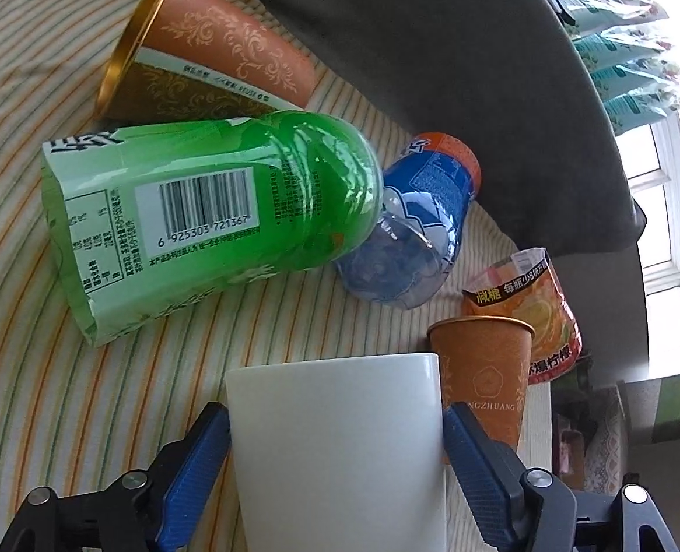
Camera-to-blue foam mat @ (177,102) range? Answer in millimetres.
Not in the image

Compared with the spot at (216,382), is the spot at (585,158) closer to the camera? (yes/no)
No

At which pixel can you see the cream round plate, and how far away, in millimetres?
Can't see any cream round plate

Where along the depth axis is the white cup, counting from the camera? Answer in millimetres.
82

Locate a green bottle and estimate the distance from the camera (millimetres).
(204,229), 88 millimetres

